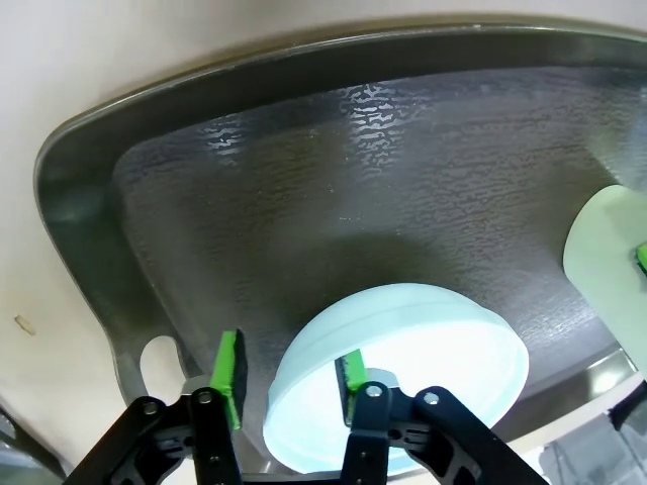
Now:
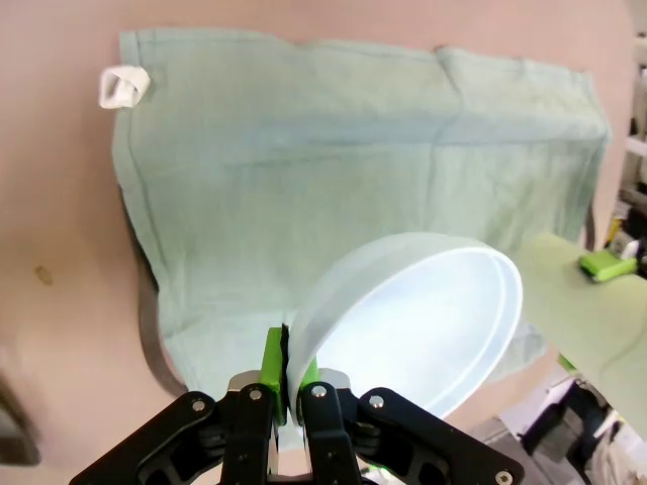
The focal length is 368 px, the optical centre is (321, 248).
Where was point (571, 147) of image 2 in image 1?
out of view
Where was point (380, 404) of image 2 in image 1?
on the gripper
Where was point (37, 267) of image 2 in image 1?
[16, 317]
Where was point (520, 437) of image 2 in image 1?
[609, 411]
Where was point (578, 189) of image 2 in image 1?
out of view
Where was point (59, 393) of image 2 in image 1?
[81, 437]
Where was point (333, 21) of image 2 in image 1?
out of view
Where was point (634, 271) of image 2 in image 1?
out of view
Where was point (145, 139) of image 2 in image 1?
[56, 155]
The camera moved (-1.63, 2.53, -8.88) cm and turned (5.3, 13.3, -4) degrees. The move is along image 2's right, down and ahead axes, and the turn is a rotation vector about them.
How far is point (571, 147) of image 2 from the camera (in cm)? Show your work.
In image 1: out of view, so can't triangulate
Depth ≈ 27.2 cm
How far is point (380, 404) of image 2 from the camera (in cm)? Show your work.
In image 1: it moves with the camera, so can't triangulate
Depth ≈ 10.1 cm
